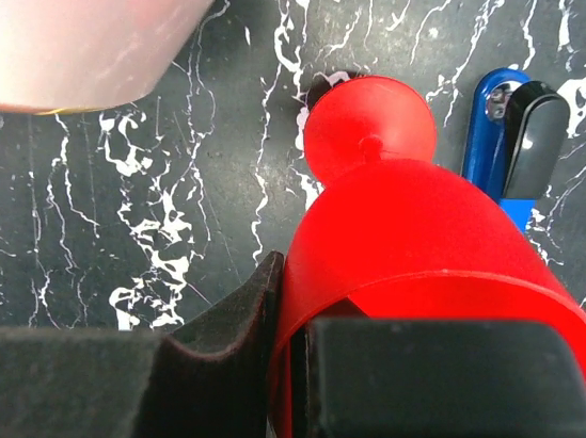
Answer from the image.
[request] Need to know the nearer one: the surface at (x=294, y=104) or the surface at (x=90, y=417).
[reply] The surface at (x=90, y=417).
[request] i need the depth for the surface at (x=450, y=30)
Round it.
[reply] About 0.25 metres.
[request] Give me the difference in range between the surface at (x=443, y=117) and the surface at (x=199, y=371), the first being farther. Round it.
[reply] About 0.23 metres.
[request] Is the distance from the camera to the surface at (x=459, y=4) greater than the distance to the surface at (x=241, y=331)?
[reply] Yes.
